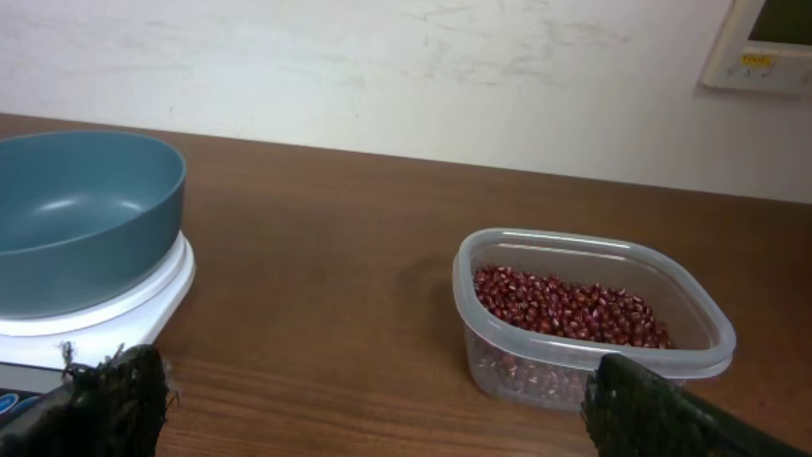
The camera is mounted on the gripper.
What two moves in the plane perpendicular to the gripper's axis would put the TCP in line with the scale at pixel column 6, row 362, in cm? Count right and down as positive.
[-22.2, 11.9]
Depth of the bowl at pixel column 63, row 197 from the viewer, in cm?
35.5
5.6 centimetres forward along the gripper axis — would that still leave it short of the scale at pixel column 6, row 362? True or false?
True.
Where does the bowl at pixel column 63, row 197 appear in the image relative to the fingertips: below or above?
Above.
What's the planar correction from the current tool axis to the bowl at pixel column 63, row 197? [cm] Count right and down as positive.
[-25.7, 6.8]
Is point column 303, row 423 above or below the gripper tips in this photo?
Below.
